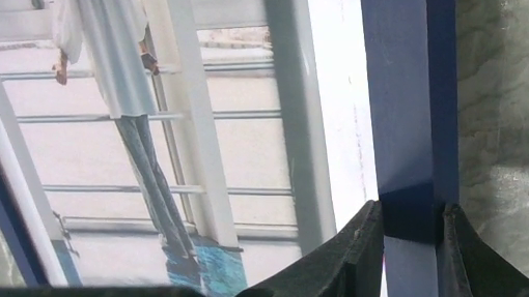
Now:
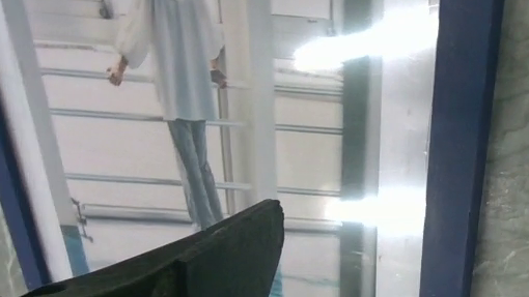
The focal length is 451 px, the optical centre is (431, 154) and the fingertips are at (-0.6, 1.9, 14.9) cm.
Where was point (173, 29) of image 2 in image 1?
[98, 11]
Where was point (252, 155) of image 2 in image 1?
[197, 152]
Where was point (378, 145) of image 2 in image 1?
[321, 126]
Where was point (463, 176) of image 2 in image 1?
[418, 141]
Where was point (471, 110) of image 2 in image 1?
[415, 60]
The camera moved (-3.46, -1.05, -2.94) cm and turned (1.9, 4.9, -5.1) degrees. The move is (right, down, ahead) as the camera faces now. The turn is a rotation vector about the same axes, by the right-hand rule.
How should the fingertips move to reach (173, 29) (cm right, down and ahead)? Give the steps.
Same point in image 1: (98, 11)
Lens distortion: small
Without the rotation = (98, 11) rotated by (-1.9, -4.9, 5.1) degrees = (53, -14)
Parallax in x = 53 - 173 = -120 px
Pixels from centre = 53 - 431 = -378 px
Depth = (focal length × move right - pixels from centre × move ahead) / parallax = (451 × (-3.46) - (-378) × (-2.94)) / (-120) = (-1560.46 - 1111.32) / (-120) = -2671.78 / (-120) = 22.3 cm
Right of the camera = (x - centre x) × depth / focal length = (173 - 431) × 22.3 / 451 = -12.8 cm
Down from the camera = (y - centre y) × depth / focal length = (29 - 154) × 22.3 / 451 = -6.2 cm
Offset = (right, down, depth) - fingertips = (-12.8, -6.2, 22.3) - (-0.6, 1.9, 14.9) = (-12.2, -8.1, 7.4) cm
Between the fingers? no
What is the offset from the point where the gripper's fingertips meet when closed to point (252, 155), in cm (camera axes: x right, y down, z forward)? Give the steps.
Same point in image 1: (197, 152)
Lens distortion: small
Without the rotation = (197, 152) rotated by (-1.9, -4.9, 5.1) degrees = (146, 144)
Parallax in x = 146 - 252 = -106 px
Pixels from centre = 146 - 431 = -285 px
Depth = (focal length × move right - pixels from centre × move ahead) / parallax = (451 × (-3.46) - (-285) × (-2.94)) / (-106) = (-1560.46 - 837.9) / (-106) = -2398.36 / (-106) = 22.6 cm
Right of the camera = (x - centre x) × depth / focal length = (252 - 431) × 22.6 / 451 = -9.0 cm
Down from the camera = (y - centre y) × depth / focal length = (155 - 154) × 22.6 / 451 = 0.1 cm
Offset = (right, down, depth) - fingertips = (-9.0, 0.1, 22.6) - (-0.6, 1.9, 14.9) = (-8.4, -1.8, 7.7) cm
Between the fingers? no
